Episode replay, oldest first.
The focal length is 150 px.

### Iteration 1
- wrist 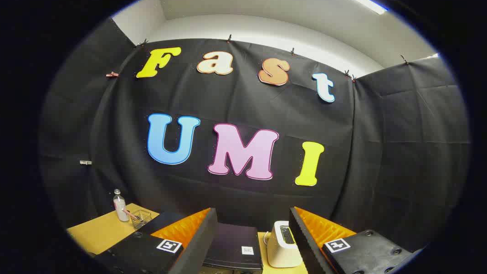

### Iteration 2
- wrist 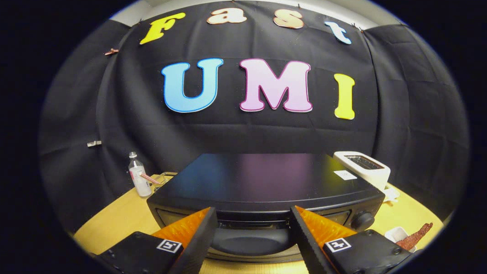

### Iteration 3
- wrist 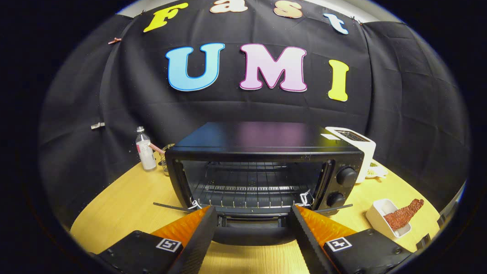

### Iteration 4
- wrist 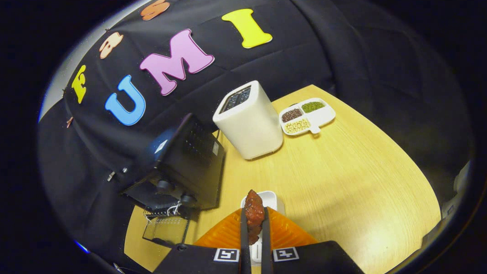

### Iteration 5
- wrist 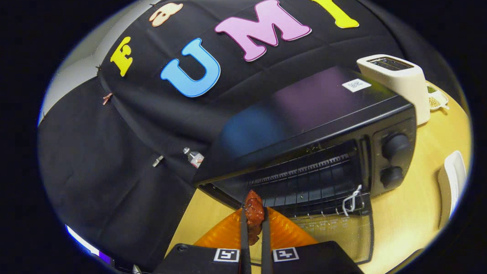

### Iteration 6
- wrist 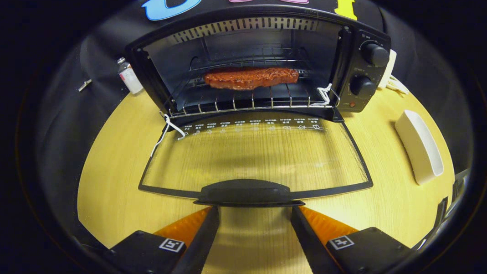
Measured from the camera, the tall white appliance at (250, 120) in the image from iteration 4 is 0.314m away.
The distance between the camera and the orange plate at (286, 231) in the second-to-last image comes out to 0.081m.
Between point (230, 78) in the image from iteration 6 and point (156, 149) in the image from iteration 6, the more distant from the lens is point (156, 149) in the image from iteration 6.
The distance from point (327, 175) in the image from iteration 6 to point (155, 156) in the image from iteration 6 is 0.262m.
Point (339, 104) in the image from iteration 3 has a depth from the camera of 0.753m.
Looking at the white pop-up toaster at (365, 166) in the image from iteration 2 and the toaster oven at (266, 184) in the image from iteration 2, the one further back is the white pop-up toaster.
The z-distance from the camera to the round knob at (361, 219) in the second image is 0.123m.
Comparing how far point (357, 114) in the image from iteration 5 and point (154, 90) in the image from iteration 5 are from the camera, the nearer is point (357, 114) in the image from iteration 5.
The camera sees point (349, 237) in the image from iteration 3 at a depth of 0.052m.
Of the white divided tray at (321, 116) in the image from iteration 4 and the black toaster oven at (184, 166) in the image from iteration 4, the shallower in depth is the black toaster oven.
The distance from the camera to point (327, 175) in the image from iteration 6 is 0.152m.
